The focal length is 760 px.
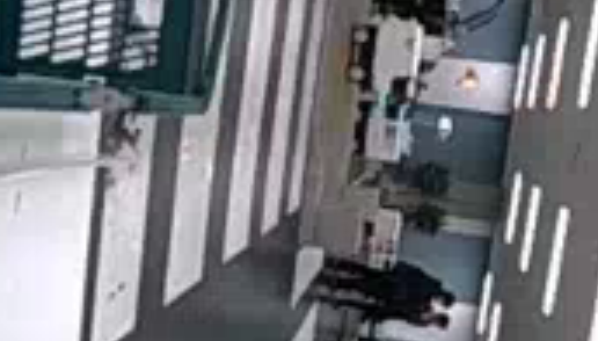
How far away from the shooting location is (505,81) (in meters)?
12.509

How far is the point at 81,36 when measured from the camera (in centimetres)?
52.7

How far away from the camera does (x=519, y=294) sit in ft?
34.698

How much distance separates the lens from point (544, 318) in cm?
865.2

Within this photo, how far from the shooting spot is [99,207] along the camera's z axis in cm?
253.4

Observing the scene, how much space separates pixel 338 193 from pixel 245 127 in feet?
12.566

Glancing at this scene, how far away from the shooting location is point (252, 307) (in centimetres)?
530.4

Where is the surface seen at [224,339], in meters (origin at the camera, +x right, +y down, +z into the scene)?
(-0.458, 1.032, 4.589)

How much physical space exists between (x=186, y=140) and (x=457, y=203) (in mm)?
9912

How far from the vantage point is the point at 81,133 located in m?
0.696

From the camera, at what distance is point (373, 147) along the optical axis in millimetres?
9293

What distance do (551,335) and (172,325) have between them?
5805 mm

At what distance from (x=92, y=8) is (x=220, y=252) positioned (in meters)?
3.748

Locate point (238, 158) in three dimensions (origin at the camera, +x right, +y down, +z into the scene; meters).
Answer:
(-0.349, -0.068, 4.304)

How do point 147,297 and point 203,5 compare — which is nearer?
point 203,5

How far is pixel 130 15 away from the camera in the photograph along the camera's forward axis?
0.521 meters

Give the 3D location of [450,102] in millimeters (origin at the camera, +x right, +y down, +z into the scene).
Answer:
(2542, -1140, 12797)

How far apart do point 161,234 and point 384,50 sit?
478.1 centimetres

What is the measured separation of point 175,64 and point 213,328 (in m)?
3.991

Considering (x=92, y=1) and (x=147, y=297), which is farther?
(x=147, y=297)
